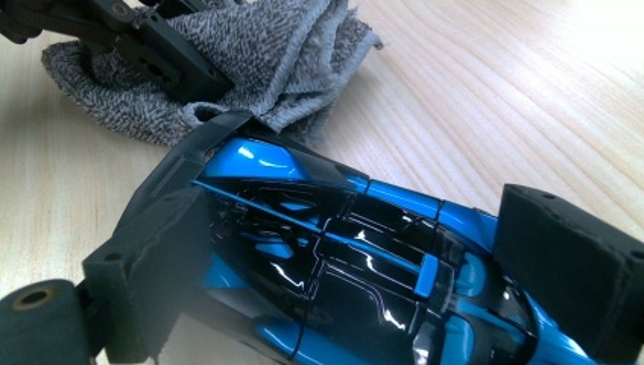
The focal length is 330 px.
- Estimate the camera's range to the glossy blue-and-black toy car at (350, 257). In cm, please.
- Roughly 8.7 cm
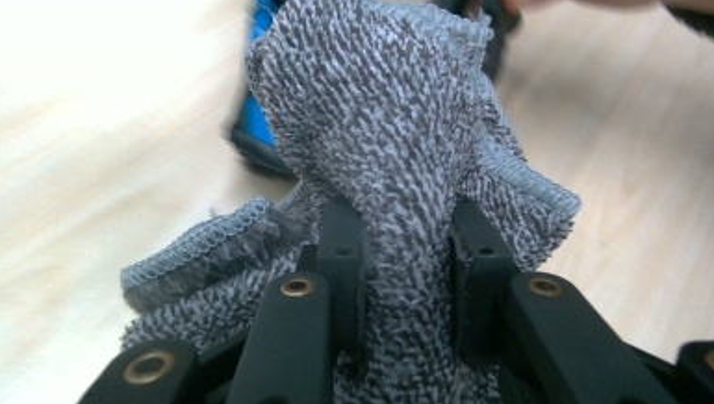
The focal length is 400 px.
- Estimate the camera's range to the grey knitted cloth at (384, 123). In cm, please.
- Roughly 7.7 cm
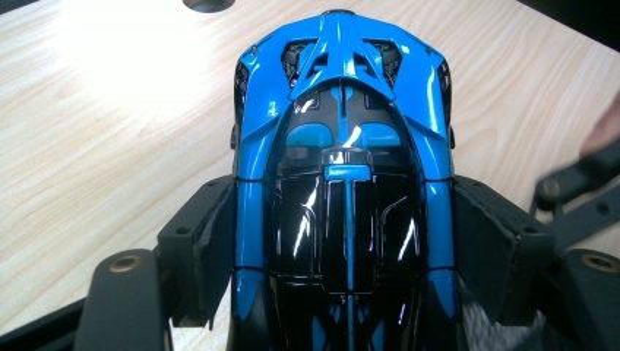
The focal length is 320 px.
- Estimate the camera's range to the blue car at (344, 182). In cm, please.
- Roughly 8.0 cm
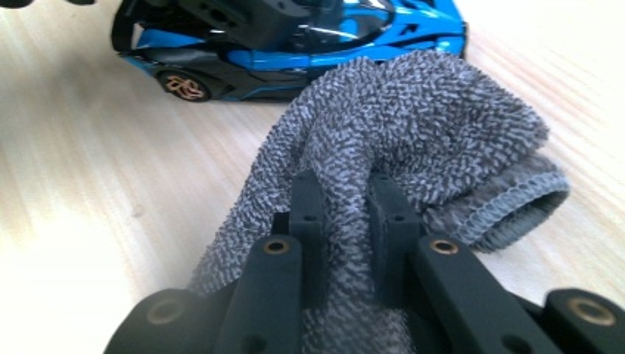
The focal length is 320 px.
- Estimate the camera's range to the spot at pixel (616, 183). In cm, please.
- Roughly 11.5 cm
